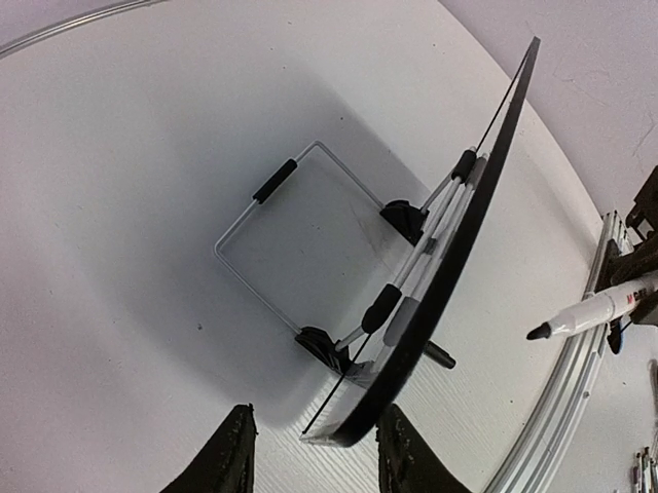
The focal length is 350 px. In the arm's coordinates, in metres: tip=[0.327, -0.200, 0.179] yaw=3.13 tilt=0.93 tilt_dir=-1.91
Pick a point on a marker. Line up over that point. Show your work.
Marker: pixel (615, 302)
Where the gripper would land: (321, 417)
Gap right in the picture ≈ 0.078 m
Gap up in the picture ≈ 0.025 m
Picture right, in the arm's axes = (cos(yaw), sin(yaw)) = (cos(3.13), sin(3.13)) = (-1.000, 0.012)
Picture up, in the arm's axes = (-sin(yaw), cos(yaw)) = (-0.012, -1.000)
Move = gap right * picture right + gap up * picture up = 0.078 * (-1.000, 0.012) + 0.025 * (-0.012, -1.000) = (-0.078, -0.024) m
Target = tip + move = (0.327, -0.200) + (-0.078, -0.024) = (0.249, -0.224) m
Length of the move = sqrt((-0.078)^2 + (-0.024)^2) = 0.082 m
Already lined up (within 0.02 m)? 0.082 >= 0.02, so no
